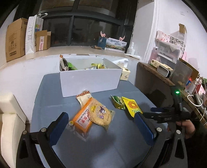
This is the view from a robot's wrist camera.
estimated width of the round cracker pack seen at (100, 113) = 0.09 m
range the round cracker pack seen at (100, 113) to the orange wrapped bar seen at (82, 119) = 0.06 m
